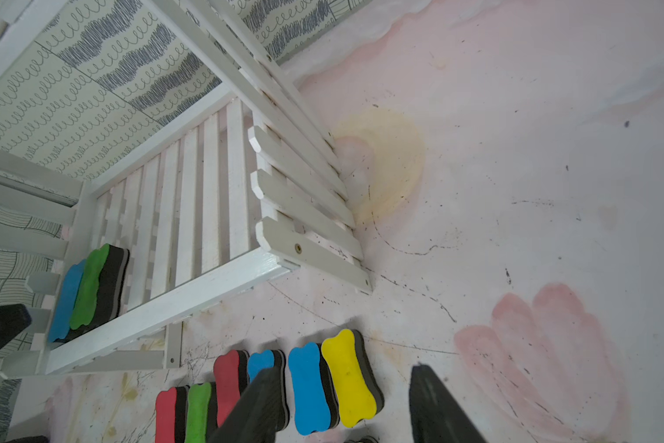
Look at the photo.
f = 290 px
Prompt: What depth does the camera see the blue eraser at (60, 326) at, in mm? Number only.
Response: 274

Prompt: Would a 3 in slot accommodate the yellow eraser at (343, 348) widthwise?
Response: yes

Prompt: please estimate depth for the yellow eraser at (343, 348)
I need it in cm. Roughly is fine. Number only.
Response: 28

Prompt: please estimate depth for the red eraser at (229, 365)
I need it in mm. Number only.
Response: 334

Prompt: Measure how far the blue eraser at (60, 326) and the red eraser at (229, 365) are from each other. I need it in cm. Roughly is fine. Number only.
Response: 16

